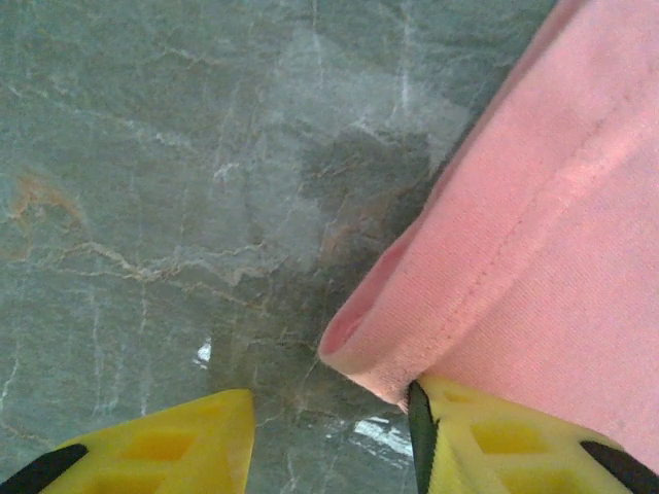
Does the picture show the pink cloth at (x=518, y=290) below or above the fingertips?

above

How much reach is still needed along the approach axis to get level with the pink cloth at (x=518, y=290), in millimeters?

roughly 7 mm

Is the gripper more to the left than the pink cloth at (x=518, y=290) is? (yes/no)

yes

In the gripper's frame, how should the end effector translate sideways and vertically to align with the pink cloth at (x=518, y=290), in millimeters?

right: 41 mm and up: 25 mm

